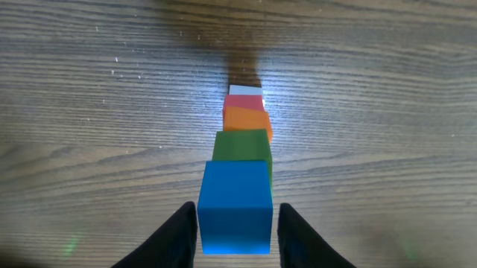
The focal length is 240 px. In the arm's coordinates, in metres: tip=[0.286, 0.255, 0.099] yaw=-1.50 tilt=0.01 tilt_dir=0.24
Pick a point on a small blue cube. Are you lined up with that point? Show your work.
Small blue cube: pixel (235, 204)
Spot straight below the gripper: (238, 211)
Error right in the picture ≈ -0.001 m
Error up in the picture ≈ 0.013 m
Picture right, in the arm's axes = (cos(yaw), sin(yaw)) = (cos(-1.50), sin(-1.50)) = (0.071, -0.997)
Picture up, in the arm's axes = (-sin(yaw), cos(yaw)) = (0.997, 0.071)
Move = error right × picture right + error up × picture up = -0.001 × (0.071, -0.997) + 0.013 × (0.997, 0.071) = (0.013, 0.002) m
New position = tip + move = (0.286, 0.255) + (0.013, 0.002) = (0.299, 0.257) m
Distance to move = √(0.013² + 0.002²) = 0.013 m
Lined up (within 0.02 m)? 0.013 < 0.02, so yes
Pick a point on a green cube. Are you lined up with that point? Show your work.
Green cube: pixel (241, 145)
Spot straight below the gripper: (238, 211)
Error right in the picture ≈ 0.000 m
Error up in the picture ≈ 0.016 m
Picture right, in the arm's axes = (cos(yaw), sin(yaw)) = (cos(-1.50), sin(-1.50)) = (0.071, -0.997)
Picture up, in the arm's axes = (-sin(yaw), cos(yaw)) = (0.997, 0.071)
Move = error right × picture right + error up × picture up = 0.000 × (0.071, -0.997) + 0.016 × (0.997, 0.071) = (0.016, 0.001) m
New position = tip + move = (0.286, 0.255) + (0.016, 0.001) = (0.302, 0.256) m
Distance to move = √(0.016² + 0.001²) = 0.016 m
Lined up (within 0.02 m)? 0.016 < 0.02, so yes
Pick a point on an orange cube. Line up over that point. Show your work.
Orange cube: pixel (242, 118)
Spot straight below the gripper: (238, 211)
Error right in the picture ≈ 0.001 m
Error up in the picture ≈ 0.017 m
Picture right, in the arm's axes = (cos(yaw), sin(yaw)) = (cos(-1.50), sin(-1.50)) = (0.071, -0.997)
Picture up, in the arm's axes = (-sin(yaw), cos(yaw)) = (0.997, 0.071)
Move = error right × picture right + error up × picture up = 0.001 × (0.071, -0.997) + 0.017 × (0.997, 0.071) = (0.017, 0.000) m
New position = tip + move = (0.286, 0.255) + (0.017, 0.000) = (0.303, 0.255) m
Distance to move = √(0.017² + 0.000²) = 0.017 m
Lined up before moving (within 0.02 m)? 0.017 < 0.02, so yes
